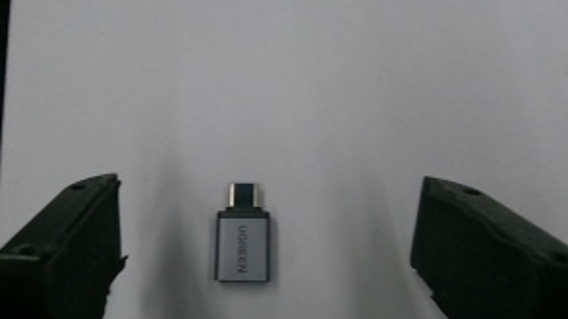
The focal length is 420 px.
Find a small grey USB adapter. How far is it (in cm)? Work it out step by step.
Location: (242, 246)
Opposite edges: (242, 184), (242, 281)
Span in the image = 281 - 184 = 97 px
Actual span ≈ 2.6 cm
Depth = focal length × actual span / span in the image = 420 × 2.6 / 97 = 11.3 cm
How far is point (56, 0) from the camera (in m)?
0.147
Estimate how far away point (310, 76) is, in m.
0.130
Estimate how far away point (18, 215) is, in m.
0.124
